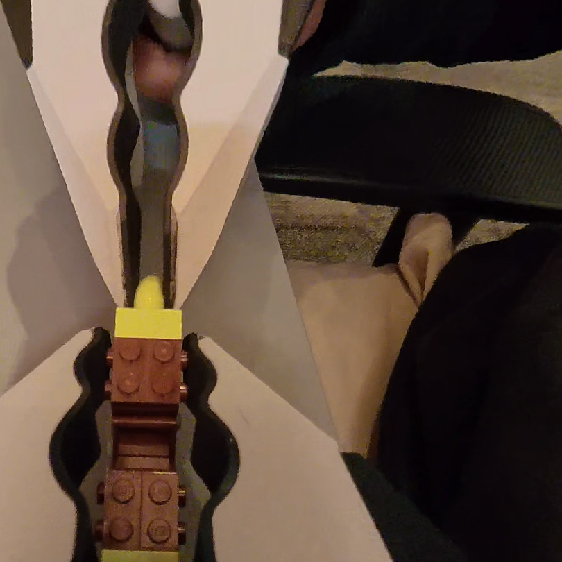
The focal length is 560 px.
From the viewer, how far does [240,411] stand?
101 mm

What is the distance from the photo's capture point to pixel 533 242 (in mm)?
315

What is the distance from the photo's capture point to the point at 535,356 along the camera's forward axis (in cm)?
19.1

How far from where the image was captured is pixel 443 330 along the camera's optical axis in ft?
0.84

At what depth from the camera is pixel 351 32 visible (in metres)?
0.28

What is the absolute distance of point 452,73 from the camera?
1362mm

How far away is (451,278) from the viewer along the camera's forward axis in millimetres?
316

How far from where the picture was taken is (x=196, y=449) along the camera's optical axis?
110mm

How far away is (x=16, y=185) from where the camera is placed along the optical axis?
212mm

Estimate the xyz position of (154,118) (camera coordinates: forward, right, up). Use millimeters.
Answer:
(255, -59, 67)
